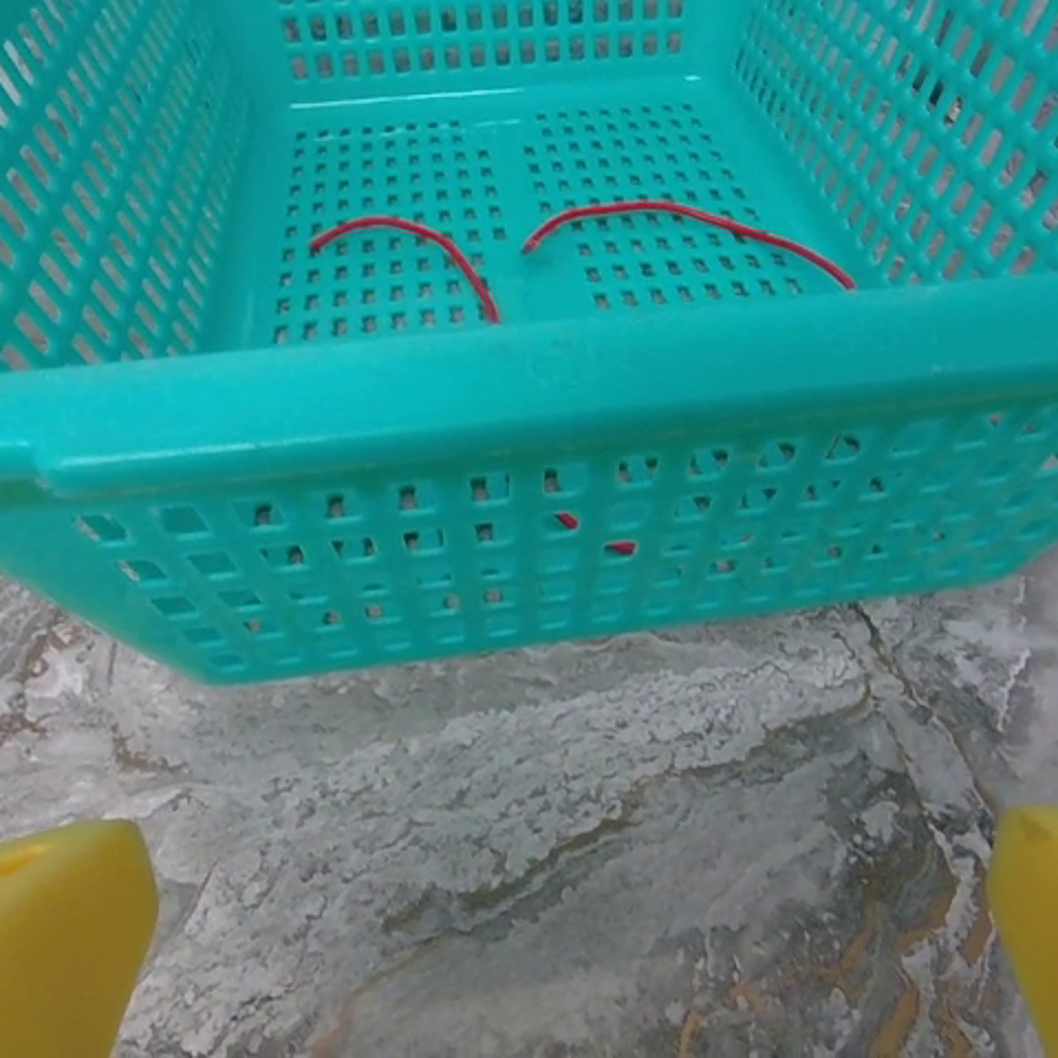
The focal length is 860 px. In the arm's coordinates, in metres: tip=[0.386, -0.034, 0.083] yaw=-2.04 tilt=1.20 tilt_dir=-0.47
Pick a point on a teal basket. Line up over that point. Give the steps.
Teal basket: at (585, 375)
Where the gripper would land: (576, 1022)
Error right in the picture: about 0.002 m
Error up in the picture: about 0.034 m
Picture right, in the arm's axes = (cos(yaw), sin(yaw)) = (cos(-2.04), sin(-2.04)) = (-0.452, -0.892)
Picture up, in the arm's axes = (-sin(yaw), cos(yaw)) = (0.892, -0.452)
Move = error right * picture right + error up * picture up = 0.002 * (-0.452, -0.892) + 0.034 * (0.892, -0.452) = (0.029, -0.017) m
Target = tip + move = (0.386, -0.034) + (0.029, -0.017) = (0.415, -0.051) m
Distance to move = sqrt(0.029^2 + (-0.017)^2) = 0.034 m
Lined up already (within 0.02 m)? 0.034 >= 0.02, so no
